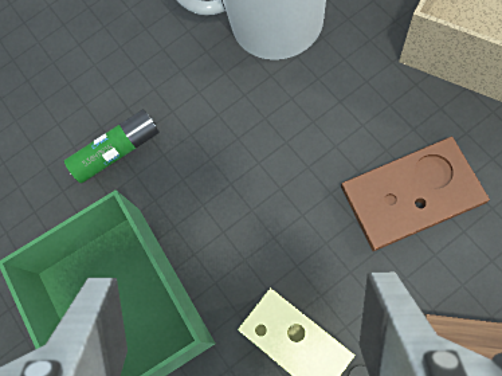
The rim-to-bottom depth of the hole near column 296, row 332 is 1.7 centimetres.
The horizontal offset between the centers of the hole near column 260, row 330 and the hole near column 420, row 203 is 13.6 centimetres.
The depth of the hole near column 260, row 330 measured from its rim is 0.9 centimetres.
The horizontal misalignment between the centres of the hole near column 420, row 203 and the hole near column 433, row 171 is 2.5 centimetres.
